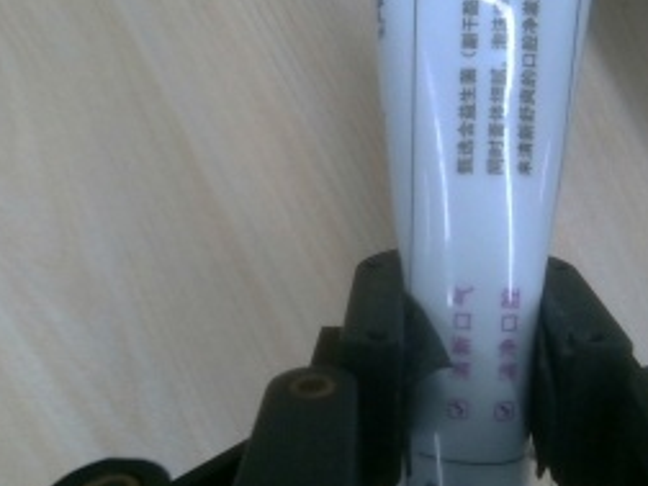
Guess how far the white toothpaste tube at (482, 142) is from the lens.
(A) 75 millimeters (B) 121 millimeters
A
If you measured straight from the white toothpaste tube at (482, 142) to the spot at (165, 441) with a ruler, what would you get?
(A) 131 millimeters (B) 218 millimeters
A
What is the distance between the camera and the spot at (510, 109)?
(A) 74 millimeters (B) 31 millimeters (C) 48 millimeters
A
